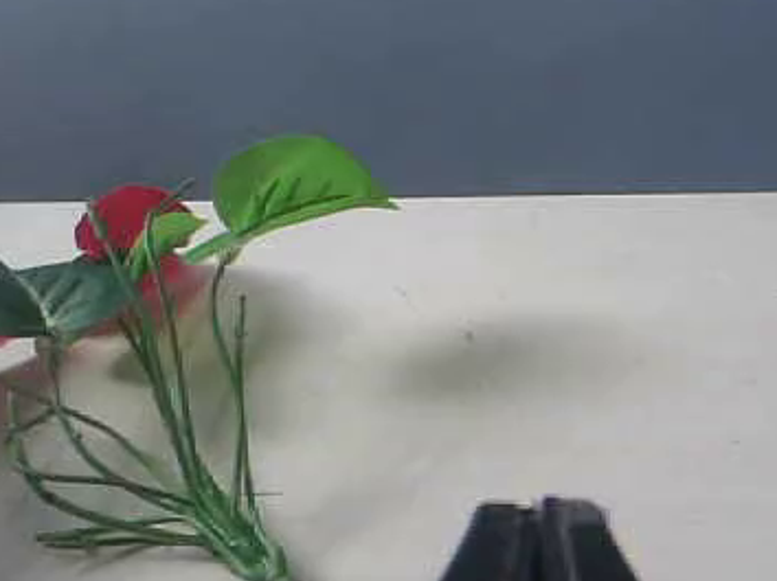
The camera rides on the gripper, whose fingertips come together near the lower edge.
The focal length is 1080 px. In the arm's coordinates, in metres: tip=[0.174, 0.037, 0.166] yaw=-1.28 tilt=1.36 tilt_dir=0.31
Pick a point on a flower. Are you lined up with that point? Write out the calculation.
Flower: pixel (152, 338)
Spot straight below the gripper: below the picture
Offset right in the picture ≈ -0.185 m
Offset up in the picture ≈ 0.316 m
Picture right, in the arm's axes = (cos(yaw), sin(yaw)) = (cos(-1.28), sin(-1.28)) = (0.287, -0.958)
Picture up, in the arm's axes = (-sin(yaw), cos(yaw)) = (0.958, 0.287)
Move = offset right × picture right + offset up × picture up = -0.185 × (0.287, -0.958) + 0.316 × (0.958, 0.287) = (0.250, 0.268) m
Target = tip + move = (0.174, 0.037) + (0.250, 0.268) = (0.424, 0.305) m
Distance to move = √(0.250² + 0.268²) = 0.367 m
Lined up (within 0.02 m)? 0.367 ≥ 0.02, so no
